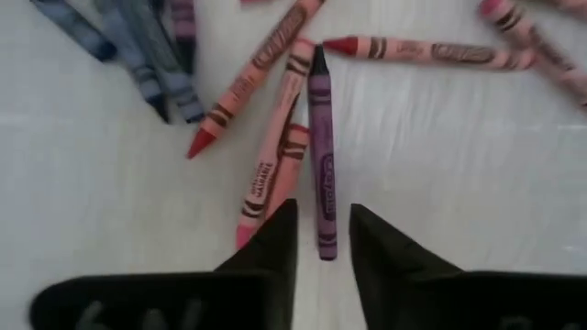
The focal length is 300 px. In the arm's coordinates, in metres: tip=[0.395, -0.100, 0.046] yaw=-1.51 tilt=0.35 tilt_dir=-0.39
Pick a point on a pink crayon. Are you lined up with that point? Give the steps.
Pink crayon: at (273, 157)
Going straight down, the gripper lands at: (316, 208)
Gap right in the image ~ -0.019 m
Gap up in the image ~ 0.022 m
Image right, in the arm's axes = (cos(yaw), sin(yaw)) = (cos(-1.51), sin(-1.51)) = (0.061, -0.998)
Image up, in the arm's axes = (-sin(yaw), cos(yaw)) = (0.998, 0.061)
Move = gap right * image right + gap up * image up = -0.019 * (0.061, -0.998) + 0.022 * (0.998, 0.061) = (0.021, 0.020) m
Target = tip + move = (0.395, -0.100) + (0.021, 0.020) = (0.416, -0.080) m
Length of the move = sqrt(0.021**2 + 0.020**2) = 0.029 m
Lined up (within 0.02 m)? 0.029 >= 0.02, so no
